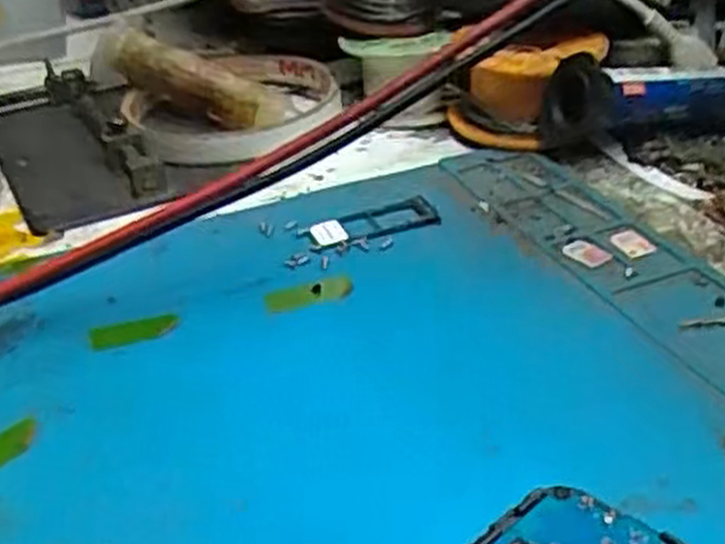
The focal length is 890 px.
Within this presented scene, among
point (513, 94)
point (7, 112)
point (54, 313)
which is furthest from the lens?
point (7, 112)

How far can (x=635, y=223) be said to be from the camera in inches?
10.20

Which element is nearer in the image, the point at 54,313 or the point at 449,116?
the point at 54,313

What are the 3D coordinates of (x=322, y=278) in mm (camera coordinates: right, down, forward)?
(-11, 2, 244)

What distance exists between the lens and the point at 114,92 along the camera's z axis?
1.159 feet

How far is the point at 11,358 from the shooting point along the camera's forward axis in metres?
0.224

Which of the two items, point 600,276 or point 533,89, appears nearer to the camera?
point 600,276

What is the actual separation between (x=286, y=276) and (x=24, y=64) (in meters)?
0.228

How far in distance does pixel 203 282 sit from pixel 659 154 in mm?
154

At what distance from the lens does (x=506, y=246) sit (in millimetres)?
256

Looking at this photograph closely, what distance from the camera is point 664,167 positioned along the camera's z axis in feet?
0.945

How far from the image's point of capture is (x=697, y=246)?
0.820ft

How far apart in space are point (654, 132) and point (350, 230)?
0.108 m

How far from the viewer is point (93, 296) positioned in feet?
0.785

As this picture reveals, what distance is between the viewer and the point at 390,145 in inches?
12.48

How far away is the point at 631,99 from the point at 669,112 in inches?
0.63

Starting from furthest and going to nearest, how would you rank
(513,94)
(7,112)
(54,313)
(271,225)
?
(7,112)
(513,94)
(271,225)
(54,313)

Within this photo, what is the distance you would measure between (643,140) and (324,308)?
0.130 m

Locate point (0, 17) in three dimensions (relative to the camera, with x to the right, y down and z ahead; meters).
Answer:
(-0.181, -0.127, 0.446)

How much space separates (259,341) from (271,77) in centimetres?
17.3

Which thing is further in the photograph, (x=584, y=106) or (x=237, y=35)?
(x=237, y=35)

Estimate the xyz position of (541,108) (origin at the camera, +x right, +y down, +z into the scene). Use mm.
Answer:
(59, -53, 293)

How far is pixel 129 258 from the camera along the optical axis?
25.3 cm
